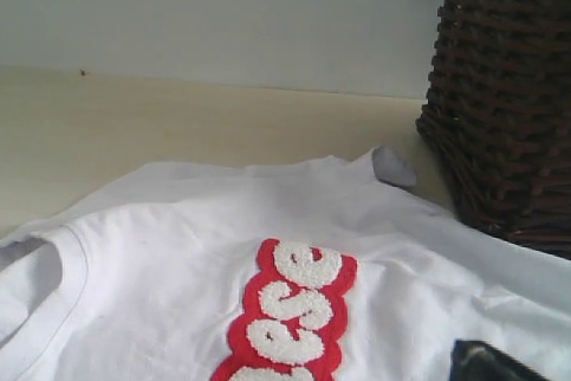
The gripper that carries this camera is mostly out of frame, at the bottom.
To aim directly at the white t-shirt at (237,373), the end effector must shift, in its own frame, down.
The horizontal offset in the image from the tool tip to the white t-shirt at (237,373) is 0.9 cm right.
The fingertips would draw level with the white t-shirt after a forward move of 17.7 cm.
